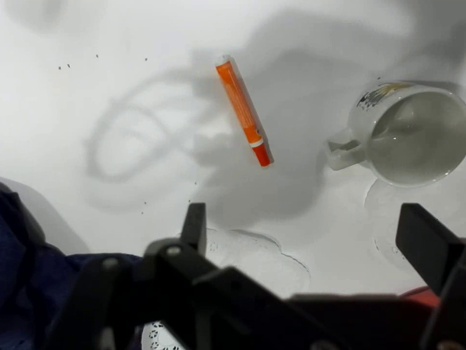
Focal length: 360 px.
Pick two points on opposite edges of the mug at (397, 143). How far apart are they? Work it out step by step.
True span ~ 9.5 cm
Endpoints: (388, 182), (413, 83)
Apparent span = sqrt((413 - 388)**2 + (182 - 83)**2) = 102 px
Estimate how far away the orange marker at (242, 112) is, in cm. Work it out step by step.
True span ~ 13.3 cm
Endpoints: (220, 57), (265, 165)
Apparent span = sqrt((265 - 220)**2 + (165 - 57)**2) = 117 px
Depth = focal length * true span / apparent span = 360 * 13.3 / 117 = 40.9 cm
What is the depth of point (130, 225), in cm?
47.0
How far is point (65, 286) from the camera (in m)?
0.444
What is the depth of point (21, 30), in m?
0.362
